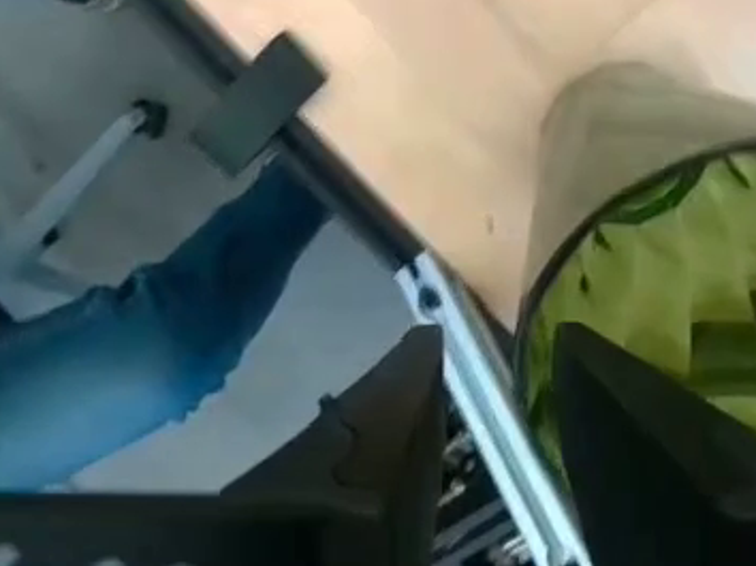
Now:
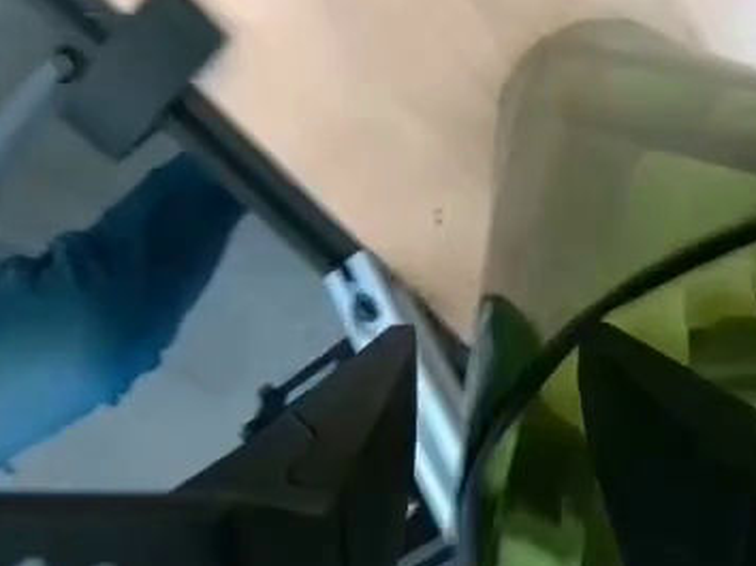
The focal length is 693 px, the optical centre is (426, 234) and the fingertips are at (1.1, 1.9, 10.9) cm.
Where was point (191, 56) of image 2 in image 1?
[299, 92]
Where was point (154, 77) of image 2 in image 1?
[268, 108]
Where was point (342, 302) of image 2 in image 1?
[410, 294]
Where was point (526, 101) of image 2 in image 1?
[561, 127]
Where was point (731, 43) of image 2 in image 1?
[730, 81]
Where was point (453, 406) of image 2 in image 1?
[509, 392]
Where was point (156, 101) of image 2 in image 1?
[269, 126]
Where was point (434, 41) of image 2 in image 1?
[489, 81]
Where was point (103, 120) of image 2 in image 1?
[224, 143]
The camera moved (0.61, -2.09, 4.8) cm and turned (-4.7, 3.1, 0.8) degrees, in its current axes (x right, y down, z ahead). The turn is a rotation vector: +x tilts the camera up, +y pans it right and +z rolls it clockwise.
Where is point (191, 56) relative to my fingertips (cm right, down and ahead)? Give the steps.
In image 1: (299, 92)
Lens distortion: small
With the camera's turn undone = (299, 92) rotated by (4.7, -3.1, -0.8) degrees = (254, 32)
Disparity in x = 254 - 191 = 63 px
Pixels from centre = 254 - 426 = -172 px
Depth = (focal length · move right - pixels from centre · move ahead) / disparity = (693 · 0.61 - (-172) · 4.8) / 63 = (422.73 - (-825.6)) / 63 = 1248.33 / 63 = 19.8 cm
Right of the camera = (x - centre x) · depth / focal length = (191 - 426) · 19.8 / 693 = -6.7 cm
Down from the camera = (y - centre y) · depth / focal length = (56 - 234) · 19.8 / 693 = -5.1 cm
Offset = (right, down, depth) - fingertips = (-6.7, -5.1, 19.8) - (1.1, 1.9, 10.9) = (-7.8, -7.0, 8.9) cm
Between the fingers? no
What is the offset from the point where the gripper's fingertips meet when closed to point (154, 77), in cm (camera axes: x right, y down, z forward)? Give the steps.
In image 1: (268, 108)
Lens distortion: small
With the camera's turn undone = (268, 108) rotated by (4.7, -3.1, -0.8) degrees = (222, 49)
Disparity in x = 222 - 154 = 68 px
Pixels from centre = 222 - 426 = -204 px
Depth = (focal length · move right - pixels from centre · move ahead) / disparity = (693 · 0.61 - (-204) · 4.8) / 68 = (422.73 - (-979.2)) / 68 = 1401.93 / 68 = 20.6 cm
Right of the camera = (x - centre x) · depth / focal length = (154 - 426) · 20.6 / 693 = -8.1 cm
Down from the camera = (y - centre y) · depth / focal length = (77 - 234) · 20.6 / 693 = -4.7 cm
Offset = (right, down, depth) - fingertips = (-8.1, -4.7, 20.6) - (1.1, 1.9, 10.9) = (-9.2, -6.6, 9.7) cm
Between the fingers? no
